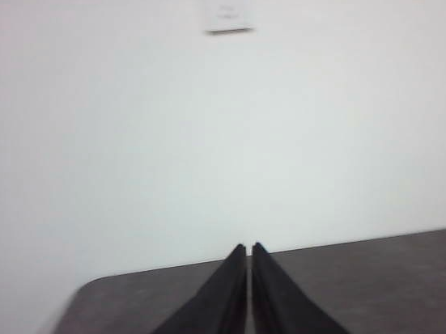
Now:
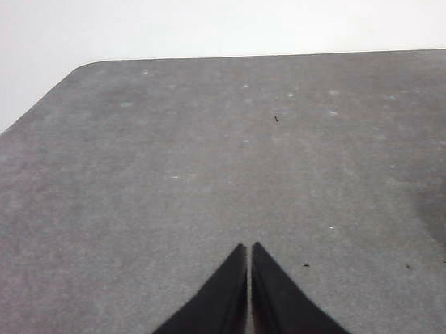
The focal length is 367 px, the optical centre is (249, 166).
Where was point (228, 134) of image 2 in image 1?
out of view
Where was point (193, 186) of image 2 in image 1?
out of view
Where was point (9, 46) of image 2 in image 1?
[4, 279]
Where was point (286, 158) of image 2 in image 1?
out of view
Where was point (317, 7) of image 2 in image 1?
[277, 218]
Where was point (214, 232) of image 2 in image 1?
out of view
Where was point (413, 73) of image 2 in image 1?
[364, 273]
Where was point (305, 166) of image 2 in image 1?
out of view
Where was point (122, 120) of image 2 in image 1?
out of view
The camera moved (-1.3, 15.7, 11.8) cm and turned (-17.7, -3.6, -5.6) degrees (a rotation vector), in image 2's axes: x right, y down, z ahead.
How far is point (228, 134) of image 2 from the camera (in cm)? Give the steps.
In image 1: out of view, so can't triangulate
Estimated depth ≈ 43.8 cm
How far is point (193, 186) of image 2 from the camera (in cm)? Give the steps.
In image 1: out of view, so can't triangulate
Estimated depth ≈ 35.3 cm
